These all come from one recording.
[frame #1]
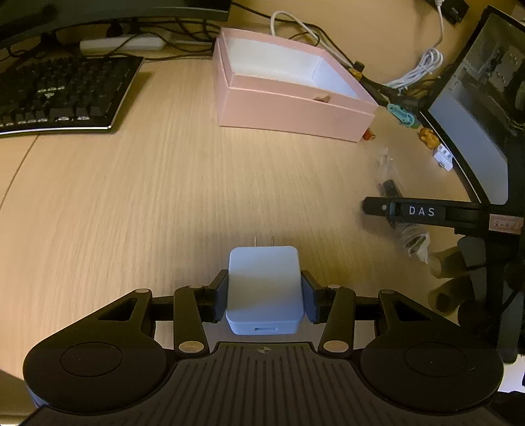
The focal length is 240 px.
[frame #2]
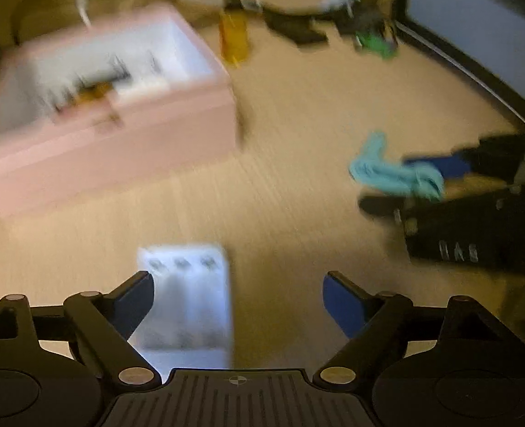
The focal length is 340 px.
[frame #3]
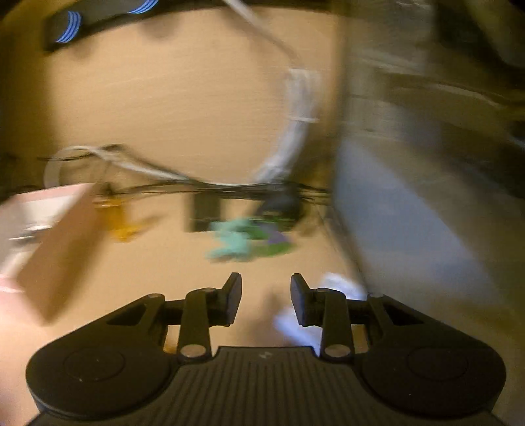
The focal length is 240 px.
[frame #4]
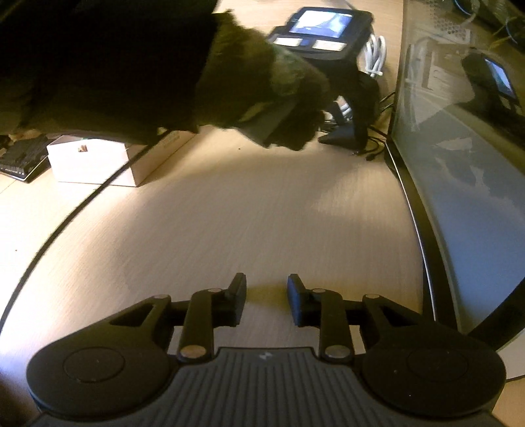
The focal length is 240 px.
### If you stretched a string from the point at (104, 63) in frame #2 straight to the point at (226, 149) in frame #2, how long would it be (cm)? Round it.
20

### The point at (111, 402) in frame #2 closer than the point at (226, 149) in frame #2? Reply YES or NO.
YES.

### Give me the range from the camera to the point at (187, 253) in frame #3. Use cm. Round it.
27

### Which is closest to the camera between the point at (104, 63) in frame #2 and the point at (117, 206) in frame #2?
point at (117, 206) in frame #2

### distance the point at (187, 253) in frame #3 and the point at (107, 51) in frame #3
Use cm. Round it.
35

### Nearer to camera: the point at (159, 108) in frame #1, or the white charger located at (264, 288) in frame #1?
white charger located at (264, 288) in frame #1

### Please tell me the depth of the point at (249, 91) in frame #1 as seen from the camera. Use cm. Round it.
23

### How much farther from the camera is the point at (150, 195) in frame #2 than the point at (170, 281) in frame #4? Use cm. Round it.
6

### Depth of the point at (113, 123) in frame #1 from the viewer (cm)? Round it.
21

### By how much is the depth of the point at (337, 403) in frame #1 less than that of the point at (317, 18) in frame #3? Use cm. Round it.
21

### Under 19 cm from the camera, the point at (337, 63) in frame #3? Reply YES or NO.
NO.

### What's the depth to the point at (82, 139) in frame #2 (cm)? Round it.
20

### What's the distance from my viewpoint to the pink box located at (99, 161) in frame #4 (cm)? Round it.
26

